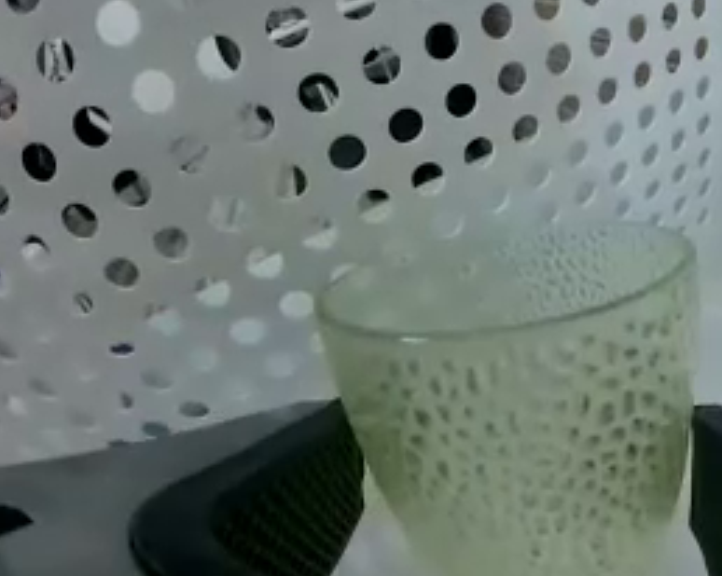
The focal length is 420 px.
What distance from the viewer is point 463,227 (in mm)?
115

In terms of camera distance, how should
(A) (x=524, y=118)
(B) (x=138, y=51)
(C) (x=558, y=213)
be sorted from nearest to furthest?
(B) (x=138, y=51) → (A) (x=524, y=118) → (C) (x=558, y=213)

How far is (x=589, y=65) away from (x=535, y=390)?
0.108 meters

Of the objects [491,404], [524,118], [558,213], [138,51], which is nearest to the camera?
[491,404]

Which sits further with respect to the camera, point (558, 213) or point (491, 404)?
point (558, 213)

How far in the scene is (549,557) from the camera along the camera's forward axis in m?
0.071

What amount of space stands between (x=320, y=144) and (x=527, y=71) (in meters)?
0.063

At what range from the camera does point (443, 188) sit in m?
0.118

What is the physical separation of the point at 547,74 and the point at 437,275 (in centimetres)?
6.8

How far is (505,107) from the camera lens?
0.356 feet

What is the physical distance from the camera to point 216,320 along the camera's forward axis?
0.123m

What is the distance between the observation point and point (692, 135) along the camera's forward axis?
129 millimetres

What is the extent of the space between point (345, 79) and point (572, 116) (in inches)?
2.88

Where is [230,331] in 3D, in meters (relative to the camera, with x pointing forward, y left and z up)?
(0.126, 0.036, -0.012)

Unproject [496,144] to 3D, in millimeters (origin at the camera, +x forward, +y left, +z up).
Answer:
(114, -38, 42)

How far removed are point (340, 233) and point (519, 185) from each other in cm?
5.7

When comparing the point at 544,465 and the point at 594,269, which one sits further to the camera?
the point at 594,269

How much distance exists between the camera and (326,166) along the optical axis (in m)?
0.107

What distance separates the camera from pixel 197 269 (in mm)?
114

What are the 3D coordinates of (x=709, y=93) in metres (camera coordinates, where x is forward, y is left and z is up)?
(0.119, -0.138, 0.077)

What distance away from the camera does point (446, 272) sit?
11.2 cm

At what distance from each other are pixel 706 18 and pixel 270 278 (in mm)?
178

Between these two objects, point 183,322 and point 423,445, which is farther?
point 183,322
